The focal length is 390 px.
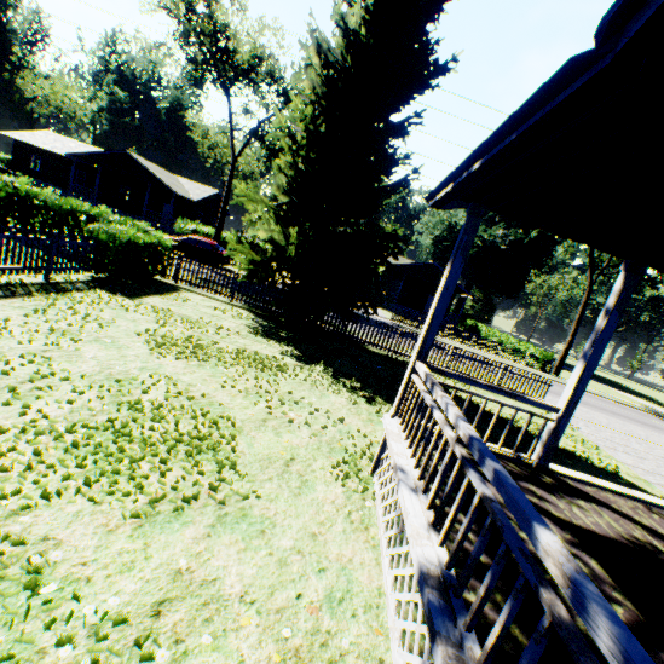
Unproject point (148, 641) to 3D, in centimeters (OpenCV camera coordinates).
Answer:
(-137, 231, 281)

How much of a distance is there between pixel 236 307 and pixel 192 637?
1429 cm

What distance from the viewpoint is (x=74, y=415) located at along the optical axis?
5346mm

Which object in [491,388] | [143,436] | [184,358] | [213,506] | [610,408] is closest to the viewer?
[213,506]

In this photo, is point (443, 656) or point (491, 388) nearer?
point (443, 656)

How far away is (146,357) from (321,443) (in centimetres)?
414

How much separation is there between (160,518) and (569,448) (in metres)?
12.3

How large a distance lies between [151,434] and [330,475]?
2645 millimetres

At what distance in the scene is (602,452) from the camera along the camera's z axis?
12.7m

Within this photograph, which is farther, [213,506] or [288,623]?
[213,506]

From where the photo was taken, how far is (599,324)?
19.0 feet

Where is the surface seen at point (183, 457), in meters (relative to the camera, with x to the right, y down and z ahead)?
(-1.98, 1.69, 5.16)

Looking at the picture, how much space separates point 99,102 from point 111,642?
340 ft

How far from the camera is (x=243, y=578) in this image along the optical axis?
3.58m

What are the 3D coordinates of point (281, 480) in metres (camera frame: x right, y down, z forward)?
(-0.71, 2.09, 5.33)

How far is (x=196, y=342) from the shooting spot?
32.9 feet

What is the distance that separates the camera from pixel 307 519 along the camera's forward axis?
4697mm

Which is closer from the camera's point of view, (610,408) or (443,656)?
(443,656)

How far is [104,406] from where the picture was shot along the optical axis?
5669 millimetres

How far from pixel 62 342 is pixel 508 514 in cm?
808

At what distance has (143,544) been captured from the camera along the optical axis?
363 centimetres

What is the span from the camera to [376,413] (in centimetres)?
926

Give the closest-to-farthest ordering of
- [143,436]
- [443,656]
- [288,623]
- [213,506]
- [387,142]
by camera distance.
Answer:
[443,656] < [288,623] < [213,506] < [143,436] < [387,142]
